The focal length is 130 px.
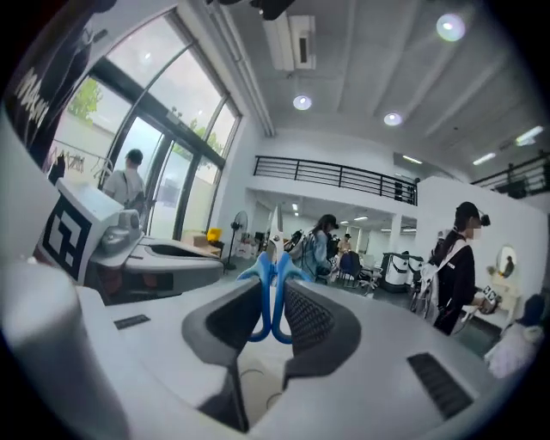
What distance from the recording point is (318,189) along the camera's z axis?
3.840 metres

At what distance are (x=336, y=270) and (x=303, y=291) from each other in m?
3.711

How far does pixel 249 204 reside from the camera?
4.670 metres

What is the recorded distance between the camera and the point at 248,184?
4317 mm

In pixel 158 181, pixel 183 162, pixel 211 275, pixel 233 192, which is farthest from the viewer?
pixel 233 192

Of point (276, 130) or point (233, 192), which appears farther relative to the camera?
point (276, 130)

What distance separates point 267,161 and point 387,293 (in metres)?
5.392

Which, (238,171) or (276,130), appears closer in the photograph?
(238,171)

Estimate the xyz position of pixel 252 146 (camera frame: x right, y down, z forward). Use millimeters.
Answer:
(-805, -2335, 3924)

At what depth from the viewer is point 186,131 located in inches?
75.67

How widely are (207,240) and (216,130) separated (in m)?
2.811

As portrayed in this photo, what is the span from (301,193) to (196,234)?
10.151 ft

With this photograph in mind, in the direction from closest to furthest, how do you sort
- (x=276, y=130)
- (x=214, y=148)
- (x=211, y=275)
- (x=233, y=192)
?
(x=211, y=275)
(x=214, y=148)
(x=233, y=192)
(x=276, y=130)

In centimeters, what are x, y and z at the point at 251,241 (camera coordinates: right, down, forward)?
(-89.1, 89.9, 445.9)

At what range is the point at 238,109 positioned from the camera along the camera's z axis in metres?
3.120

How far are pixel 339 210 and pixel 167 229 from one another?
194.99 inches

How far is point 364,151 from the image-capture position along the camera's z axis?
141.52 inches

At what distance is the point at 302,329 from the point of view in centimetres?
7.3

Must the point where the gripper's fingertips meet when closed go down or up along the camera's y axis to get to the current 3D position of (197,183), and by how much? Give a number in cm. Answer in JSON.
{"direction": "up", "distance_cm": 82.3}

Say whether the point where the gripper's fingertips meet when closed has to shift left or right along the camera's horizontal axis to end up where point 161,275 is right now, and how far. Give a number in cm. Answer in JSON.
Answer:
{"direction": "left", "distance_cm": 9.4}

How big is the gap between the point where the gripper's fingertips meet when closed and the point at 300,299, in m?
0.038

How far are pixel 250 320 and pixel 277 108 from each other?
5.449 m

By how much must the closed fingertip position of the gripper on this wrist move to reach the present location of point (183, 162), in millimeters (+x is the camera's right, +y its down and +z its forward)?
(-1889, -1152, 2065)

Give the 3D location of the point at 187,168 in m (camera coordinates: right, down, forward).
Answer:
(-1.876, -1.030, 2.308)

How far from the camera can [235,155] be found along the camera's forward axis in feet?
10.660

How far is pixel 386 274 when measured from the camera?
2707mm

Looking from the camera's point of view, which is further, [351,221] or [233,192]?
[351,221]
